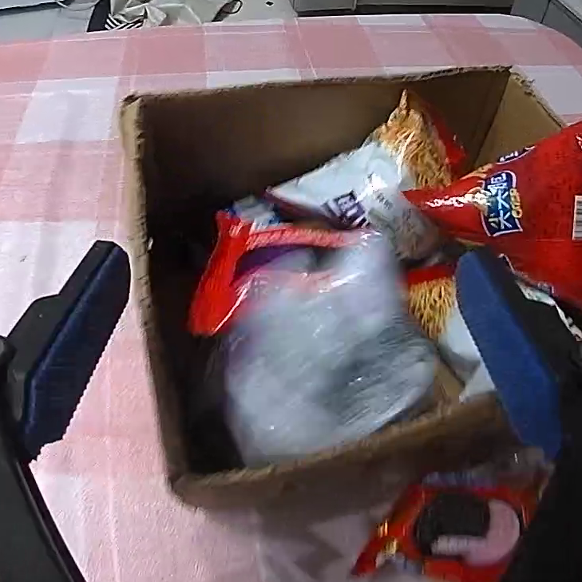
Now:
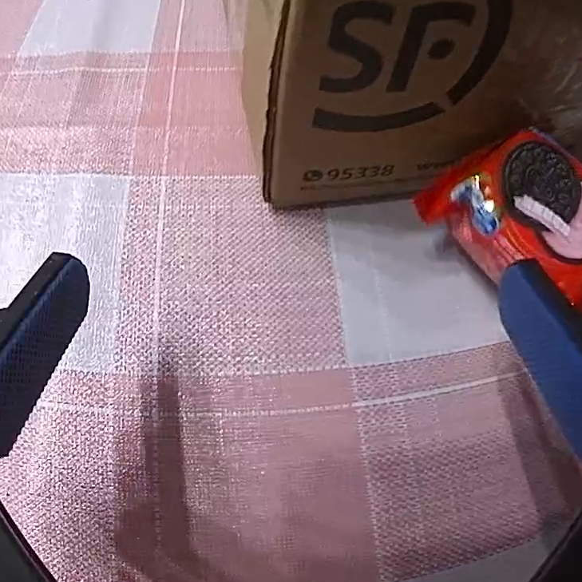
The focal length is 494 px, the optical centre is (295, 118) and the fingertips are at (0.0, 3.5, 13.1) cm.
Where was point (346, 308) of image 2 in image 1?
out of view
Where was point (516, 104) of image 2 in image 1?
[430, 443]
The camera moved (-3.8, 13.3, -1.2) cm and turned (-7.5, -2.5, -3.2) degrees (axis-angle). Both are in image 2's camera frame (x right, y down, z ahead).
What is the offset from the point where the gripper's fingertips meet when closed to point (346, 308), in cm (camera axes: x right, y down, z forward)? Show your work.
Match in image 1: out of view, so can't triangulate
Depth by eye: about 19.4 cm
Right of the camera: about 2.1 cm
Down from the camera: about 7.9 cm
From the fingertips = (right, down, depth) - fingertips = (2.1, 7.9, 19.4) - (0.0, 3.5, 13.1) = (2.1, 4.4, 6.3) cm
Between the fingers? no
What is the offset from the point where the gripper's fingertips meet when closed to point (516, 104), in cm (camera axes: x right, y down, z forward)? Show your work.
Match in image 1: (430, 443)
Lens distortion: too large to triangulate
Depth by eye: about 19.3 cm
Right of the camera: about 9.3 cm
Down from the camera: about -0.6 cm
From the fingertips = (right, down, depth) - fingertips = (9.3, -0.6, 19.3) - (0.0, 3.5, 13.1) = (9.3, -4.1, 6.2) cm
Between the fingers? no
